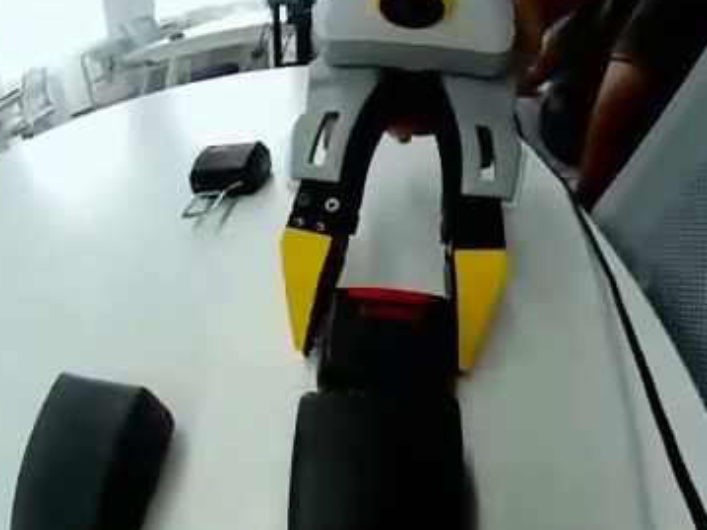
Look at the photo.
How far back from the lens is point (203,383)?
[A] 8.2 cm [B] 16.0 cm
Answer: B
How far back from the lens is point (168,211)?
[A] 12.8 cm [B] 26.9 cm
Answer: B
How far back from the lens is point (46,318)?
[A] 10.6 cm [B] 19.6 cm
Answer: B
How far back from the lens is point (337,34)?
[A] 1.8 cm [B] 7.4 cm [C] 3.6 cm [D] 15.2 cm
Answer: D
